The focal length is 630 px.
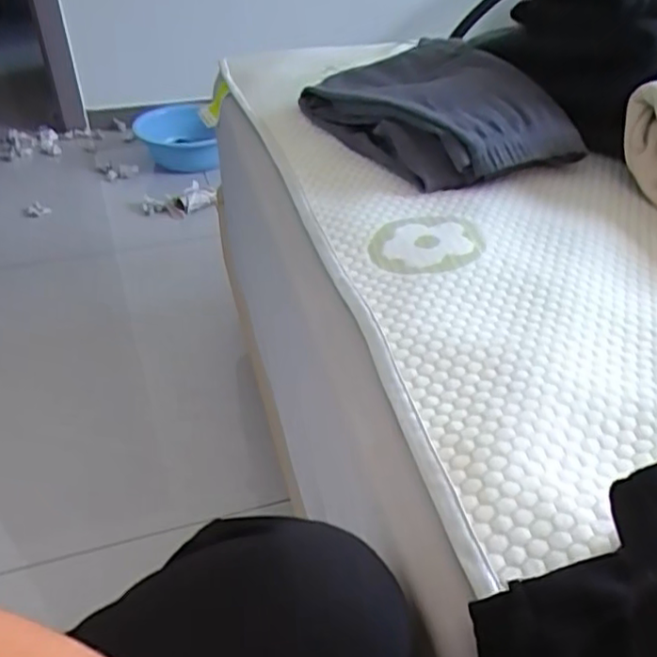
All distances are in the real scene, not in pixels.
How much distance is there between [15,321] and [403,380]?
1.327m

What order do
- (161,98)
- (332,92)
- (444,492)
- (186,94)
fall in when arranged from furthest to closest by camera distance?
(161,98) > (186,94) > (332,92) > (444,492)

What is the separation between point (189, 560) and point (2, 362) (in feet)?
4.433

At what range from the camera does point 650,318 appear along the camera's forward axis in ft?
1.576

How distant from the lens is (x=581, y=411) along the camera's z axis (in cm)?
40.4

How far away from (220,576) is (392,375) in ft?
0.578

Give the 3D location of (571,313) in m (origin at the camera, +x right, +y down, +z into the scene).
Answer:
(0.186, -0.011, 0.477)

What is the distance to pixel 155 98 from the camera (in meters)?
2.058

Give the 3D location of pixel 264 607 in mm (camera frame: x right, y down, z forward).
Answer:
(-34, 146, 327)

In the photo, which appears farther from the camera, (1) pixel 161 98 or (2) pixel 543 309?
(1) pixel 161 98

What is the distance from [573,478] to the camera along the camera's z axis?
0.365 meters

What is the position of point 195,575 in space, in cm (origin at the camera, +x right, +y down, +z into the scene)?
(-6.8, 12.6, 31.9)

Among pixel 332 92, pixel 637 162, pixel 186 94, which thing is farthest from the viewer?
pixel 186 94

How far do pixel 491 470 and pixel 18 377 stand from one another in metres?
1.391

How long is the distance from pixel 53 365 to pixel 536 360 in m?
1.344

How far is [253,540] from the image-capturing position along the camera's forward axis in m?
0.311

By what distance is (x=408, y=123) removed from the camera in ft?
2.033

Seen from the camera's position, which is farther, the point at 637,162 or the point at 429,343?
the point at 637,162

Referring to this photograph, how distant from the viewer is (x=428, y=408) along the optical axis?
410mm

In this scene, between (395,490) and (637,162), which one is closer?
(395,490)

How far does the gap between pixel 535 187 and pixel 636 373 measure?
0.853ft

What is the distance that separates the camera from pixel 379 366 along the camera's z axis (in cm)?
44.0

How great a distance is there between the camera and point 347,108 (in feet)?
2.359
